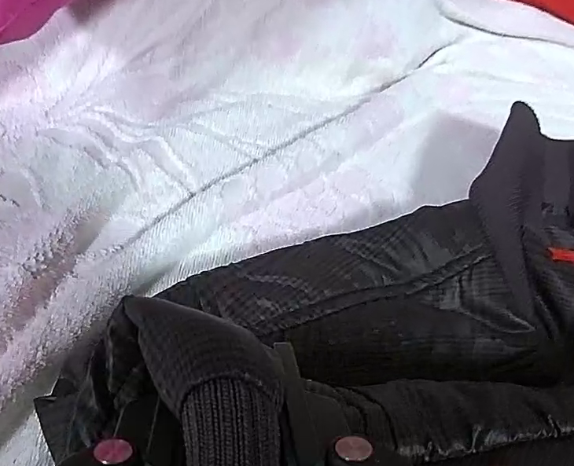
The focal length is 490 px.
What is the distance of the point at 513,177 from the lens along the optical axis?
23.7 cm

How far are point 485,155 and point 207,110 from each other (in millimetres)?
185

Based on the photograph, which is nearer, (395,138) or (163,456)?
(163,456)

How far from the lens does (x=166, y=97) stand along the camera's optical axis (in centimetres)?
28.6

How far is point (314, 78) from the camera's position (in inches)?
12.50

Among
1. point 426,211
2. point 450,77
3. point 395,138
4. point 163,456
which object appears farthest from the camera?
point 450,77

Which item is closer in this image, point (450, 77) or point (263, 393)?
point (263, 393)

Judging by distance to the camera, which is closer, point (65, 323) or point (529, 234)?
point (65, 323)

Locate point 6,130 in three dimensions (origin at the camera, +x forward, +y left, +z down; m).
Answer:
(0.253, 0.169, -0.064)

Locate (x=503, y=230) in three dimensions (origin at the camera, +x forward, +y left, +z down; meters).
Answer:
(0.224, -0.109, -0.001)

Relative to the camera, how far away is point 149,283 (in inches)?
8.12

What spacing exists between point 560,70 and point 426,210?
300mm

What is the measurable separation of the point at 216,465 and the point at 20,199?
205 millimetres

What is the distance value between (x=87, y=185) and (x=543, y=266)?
24.1 centimetres

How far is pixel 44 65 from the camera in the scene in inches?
11.08

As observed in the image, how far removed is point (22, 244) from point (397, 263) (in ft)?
0.578

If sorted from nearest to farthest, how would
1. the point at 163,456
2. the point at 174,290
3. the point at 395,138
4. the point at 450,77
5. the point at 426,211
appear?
the point at 163,456
the point at 174,290
the point at 426,211
the point at 395,138
the point at 450,77

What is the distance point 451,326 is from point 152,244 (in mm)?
140

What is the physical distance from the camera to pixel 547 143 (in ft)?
0.943

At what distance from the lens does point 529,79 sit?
0.371 metres

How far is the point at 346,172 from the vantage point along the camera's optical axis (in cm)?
27.1

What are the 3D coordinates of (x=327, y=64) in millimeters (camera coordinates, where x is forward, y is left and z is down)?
(321, -30, -116)

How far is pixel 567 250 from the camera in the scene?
0.251 m
